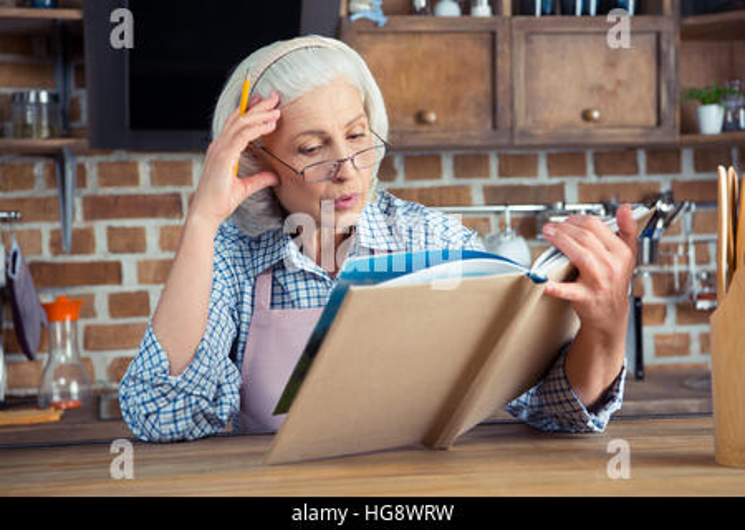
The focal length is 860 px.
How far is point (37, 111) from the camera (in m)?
2.229
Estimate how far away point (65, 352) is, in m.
2.242
